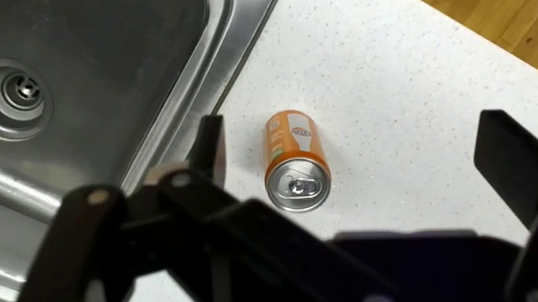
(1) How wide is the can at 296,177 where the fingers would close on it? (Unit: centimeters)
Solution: Somewhere near 5.3 centimeters.
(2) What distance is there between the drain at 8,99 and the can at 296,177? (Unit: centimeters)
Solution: Looks like 41.4 centimeters.
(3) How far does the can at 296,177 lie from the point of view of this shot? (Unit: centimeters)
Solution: I'd estimate 40.9 centimeters.
